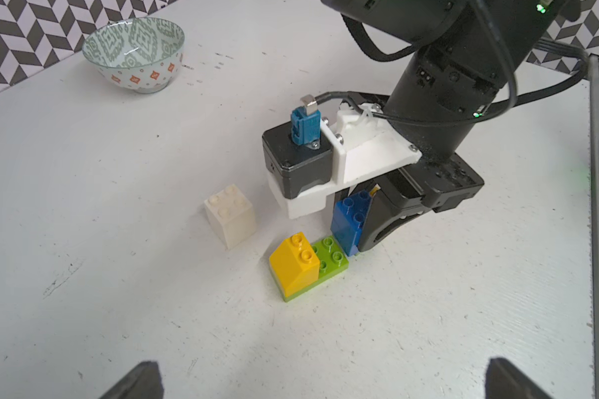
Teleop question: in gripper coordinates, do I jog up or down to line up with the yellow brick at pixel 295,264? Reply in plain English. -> You'd move down.
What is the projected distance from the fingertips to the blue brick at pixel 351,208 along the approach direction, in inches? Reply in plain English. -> Approx. 6.7 in.
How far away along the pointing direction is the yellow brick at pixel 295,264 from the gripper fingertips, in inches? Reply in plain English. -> The yellow brick at pixel 295,264: 5.6 in.
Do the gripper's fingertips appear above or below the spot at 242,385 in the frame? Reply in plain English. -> The gripper's fingertips appear above the spot at 242,385 in the frame.
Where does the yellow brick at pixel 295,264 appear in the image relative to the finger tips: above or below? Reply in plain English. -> In the image, the yellow brick at pixel 295,264 is above the finger tips.
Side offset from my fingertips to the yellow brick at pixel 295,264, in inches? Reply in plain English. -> About 0.2 in left.
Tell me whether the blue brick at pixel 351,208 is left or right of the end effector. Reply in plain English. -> Should be right.
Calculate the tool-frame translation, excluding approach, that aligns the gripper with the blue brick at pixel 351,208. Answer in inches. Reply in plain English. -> Shift 1.6 in right and 2.3 in down.
